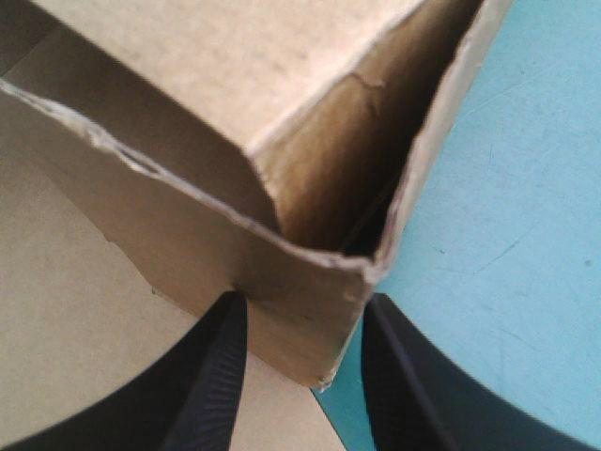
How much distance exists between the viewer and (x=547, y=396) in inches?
8.96

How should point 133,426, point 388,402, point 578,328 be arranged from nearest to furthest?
point 133,426
point 388,402
point 578,328

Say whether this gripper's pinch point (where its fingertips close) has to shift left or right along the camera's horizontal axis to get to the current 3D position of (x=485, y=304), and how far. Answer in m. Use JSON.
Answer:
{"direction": "right", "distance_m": 0.096}

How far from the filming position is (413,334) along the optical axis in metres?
0.097

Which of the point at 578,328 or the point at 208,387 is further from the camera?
the point at 578,328

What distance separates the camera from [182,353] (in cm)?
8.7

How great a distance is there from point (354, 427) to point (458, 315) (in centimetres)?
7.7

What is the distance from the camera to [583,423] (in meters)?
0.222

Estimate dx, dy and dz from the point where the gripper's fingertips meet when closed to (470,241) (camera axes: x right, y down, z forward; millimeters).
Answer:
(92, -11, 132)

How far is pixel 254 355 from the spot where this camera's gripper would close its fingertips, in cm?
13.4

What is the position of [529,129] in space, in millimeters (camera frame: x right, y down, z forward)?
(132, -43, 269)

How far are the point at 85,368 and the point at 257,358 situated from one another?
0.096 m

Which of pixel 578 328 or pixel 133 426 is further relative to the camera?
pixel 578 328

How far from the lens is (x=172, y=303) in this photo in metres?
0.259

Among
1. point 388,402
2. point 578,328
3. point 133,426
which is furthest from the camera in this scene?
point 578,328

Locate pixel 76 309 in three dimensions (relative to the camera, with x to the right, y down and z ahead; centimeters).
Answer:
(-12.7, 6.1, 26.7)

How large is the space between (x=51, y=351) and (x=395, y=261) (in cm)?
19.8

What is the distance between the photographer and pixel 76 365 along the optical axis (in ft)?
0.845

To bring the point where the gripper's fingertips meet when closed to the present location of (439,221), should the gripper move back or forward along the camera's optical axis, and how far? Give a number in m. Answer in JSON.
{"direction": "forward", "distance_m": 0.137}

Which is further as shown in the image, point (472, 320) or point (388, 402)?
point (472, 320)

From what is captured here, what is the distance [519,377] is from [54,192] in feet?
0.928

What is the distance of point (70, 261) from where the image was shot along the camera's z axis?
0.276 meters

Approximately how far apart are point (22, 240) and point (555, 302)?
11.97 inches

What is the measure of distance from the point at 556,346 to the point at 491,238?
6.1 centimetres

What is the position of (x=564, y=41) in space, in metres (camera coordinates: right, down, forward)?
(0.159, -0.097, 0.281)

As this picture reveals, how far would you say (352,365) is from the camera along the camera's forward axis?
23.8 centimetres

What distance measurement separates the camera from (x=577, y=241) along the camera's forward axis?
247mm
